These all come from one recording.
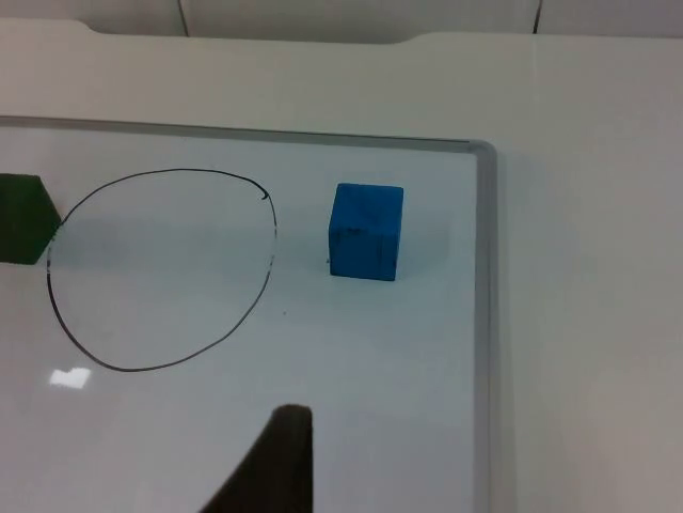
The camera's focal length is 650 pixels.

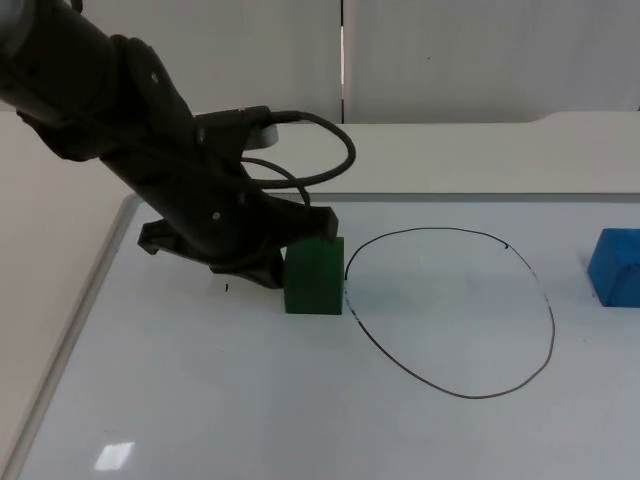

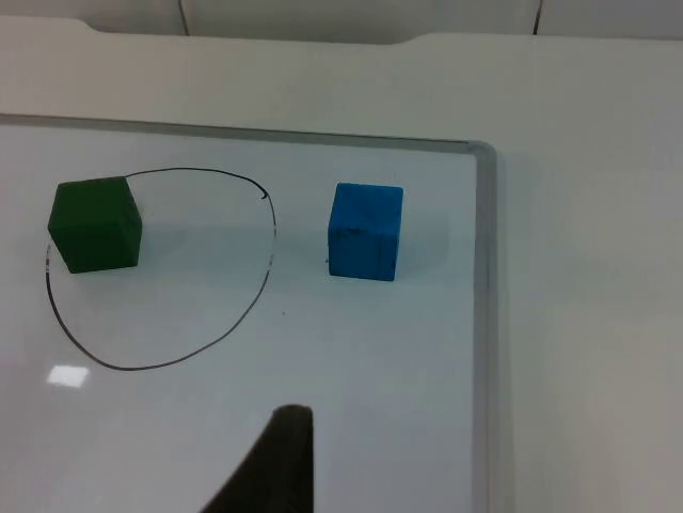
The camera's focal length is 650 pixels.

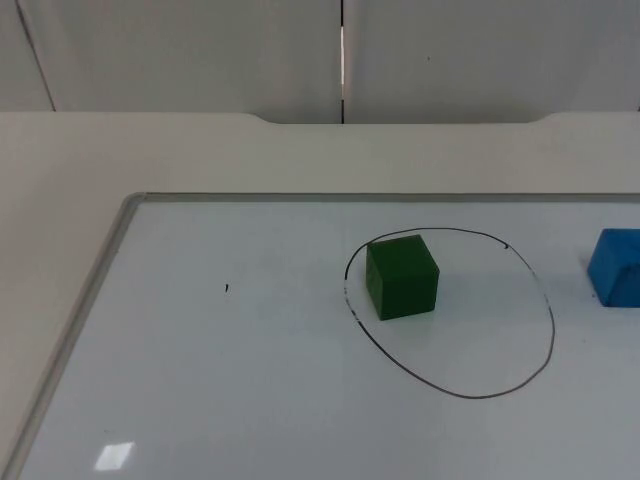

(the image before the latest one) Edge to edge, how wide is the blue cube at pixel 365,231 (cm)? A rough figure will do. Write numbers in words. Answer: five centimetres
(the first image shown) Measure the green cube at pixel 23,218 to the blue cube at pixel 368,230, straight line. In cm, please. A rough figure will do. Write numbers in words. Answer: twenty-six centimetres
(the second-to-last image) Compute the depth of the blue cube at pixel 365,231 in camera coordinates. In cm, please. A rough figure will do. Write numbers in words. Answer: forty-four centimetres
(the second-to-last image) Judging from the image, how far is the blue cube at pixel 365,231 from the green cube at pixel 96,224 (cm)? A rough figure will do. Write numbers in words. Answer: nineteen centimetres
